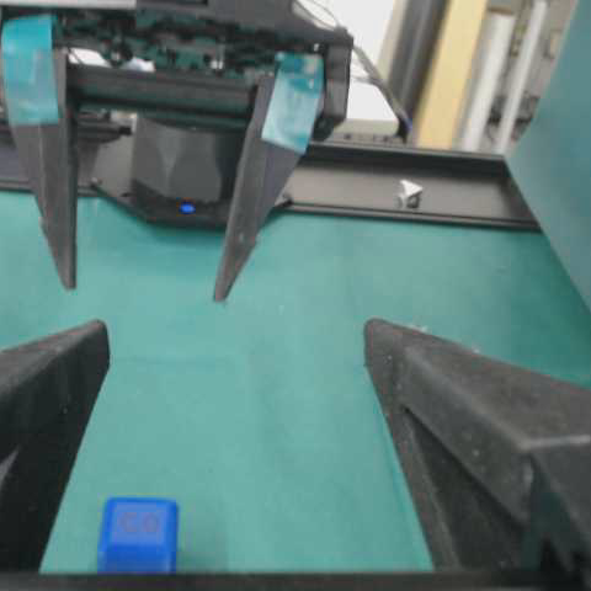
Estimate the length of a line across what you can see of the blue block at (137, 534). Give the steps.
Physical span: about 3.9 cm
Edge pixels: (100, 534), (176, 534)
Span in pixels = 176 - 100 = 76 px
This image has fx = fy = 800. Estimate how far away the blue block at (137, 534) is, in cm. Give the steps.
Depth = focal length * physical span / span in pixels = 800 * 3.9 / 76 = 41.1 cm
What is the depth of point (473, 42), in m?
1.827
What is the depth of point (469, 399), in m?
0.104
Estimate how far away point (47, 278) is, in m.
0.644
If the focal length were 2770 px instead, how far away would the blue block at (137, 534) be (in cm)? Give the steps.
Depth = focal length * physical span / span in pixels = 2770 * 3.9 / 76 = 142.1 cm
